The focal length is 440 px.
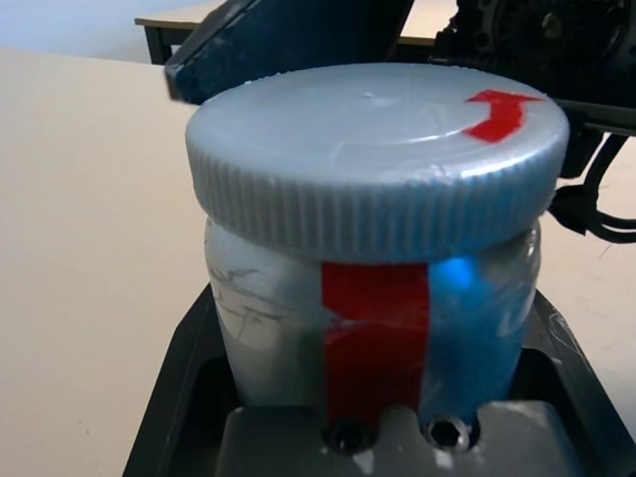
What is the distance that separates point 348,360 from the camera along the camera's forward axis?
2.54 inches

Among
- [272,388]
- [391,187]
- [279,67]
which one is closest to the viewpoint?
[391,187]

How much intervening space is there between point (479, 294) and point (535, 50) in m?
0.078

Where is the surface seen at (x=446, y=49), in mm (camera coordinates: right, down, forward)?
(38, -55, 126)

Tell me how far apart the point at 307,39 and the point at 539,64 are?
0.058 m

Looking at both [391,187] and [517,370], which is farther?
[517,370]

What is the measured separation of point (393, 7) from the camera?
121 mm

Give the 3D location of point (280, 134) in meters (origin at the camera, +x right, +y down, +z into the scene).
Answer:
(-0.005, -0.015, 0.062)

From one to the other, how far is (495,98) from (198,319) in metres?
0.068

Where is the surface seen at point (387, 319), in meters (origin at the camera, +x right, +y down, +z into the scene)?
(0.010, 0.011, 0.061)

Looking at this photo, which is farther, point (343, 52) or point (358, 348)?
point (343, 52)

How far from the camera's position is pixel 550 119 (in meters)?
0.063

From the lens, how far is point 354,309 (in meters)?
0.061

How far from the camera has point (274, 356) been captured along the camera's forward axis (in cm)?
6.9

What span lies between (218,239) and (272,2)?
59mm

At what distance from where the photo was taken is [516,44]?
0.110 meters

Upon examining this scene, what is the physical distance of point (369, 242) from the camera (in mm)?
55

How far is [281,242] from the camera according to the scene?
58 mm

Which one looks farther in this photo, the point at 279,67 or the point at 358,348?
the point at 279,67

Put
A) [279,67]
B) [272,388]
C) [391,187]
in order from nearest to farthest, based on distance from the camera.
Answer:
1. [391,187]
2. [272,388]
3. [279,67]

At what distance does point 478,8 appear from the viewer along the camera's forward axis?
0.376ft
